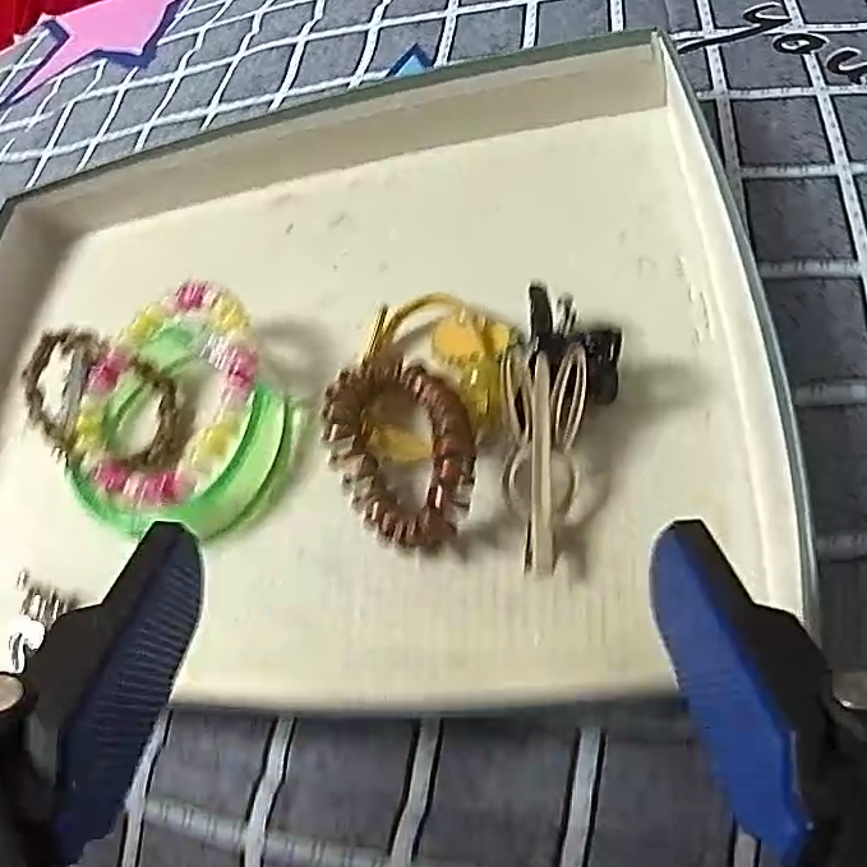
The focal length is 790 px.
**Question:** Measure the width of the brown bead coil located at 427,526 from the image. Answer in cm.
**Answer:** around 3.7 centimeters

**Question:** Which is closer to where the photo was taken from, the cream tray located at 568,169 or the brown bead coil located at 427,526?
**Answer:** the brown bead coil

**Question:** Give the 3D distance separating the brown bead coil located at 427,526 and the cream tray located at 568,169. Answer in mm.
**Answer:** around 140 millimeters

